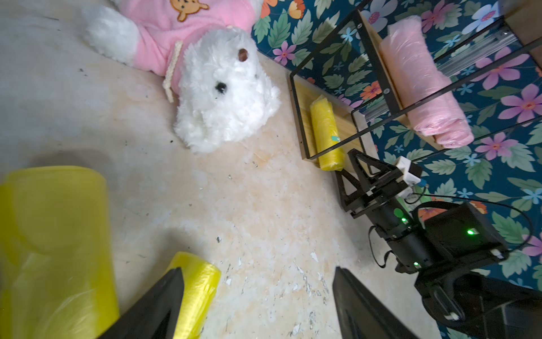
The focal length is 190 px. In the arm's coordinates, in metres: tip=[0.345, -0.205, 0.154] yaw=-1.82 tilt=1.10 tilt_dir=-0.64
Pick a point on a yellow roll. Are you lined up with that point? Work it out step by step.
Yellow roll: at (324, 125)
Going straight down, the gripper lands at: (195, 280)
Gap right in the image ≈ 0.221 m
Gap up in the image ≈ 0.265 m
Image right, in the arm's axes = (cos(yaw), sin(yaw)) = (cos(-1.82), sin(-1.82)) = (-0.247, -0.969)
Image up, in the arm's axes = (-sin(yaw), cos(yaw)) = (0.969, -0.247)
Move = gap right × image right + gap up × image up = 0.221 × (-0.247, -0.969) + 0.265 × (0.969, -0.247) = (0.202, -0.280) m
Goal = tip + move = (0.345, -0.205) + (0.202, -0.280) = (0.547, -0.485) m
Distance to move = √(0.202² + (-0.280)²) = 0.345 m
Lined up (within 0.02 m)? 0.345 ≥ 0.02, so no
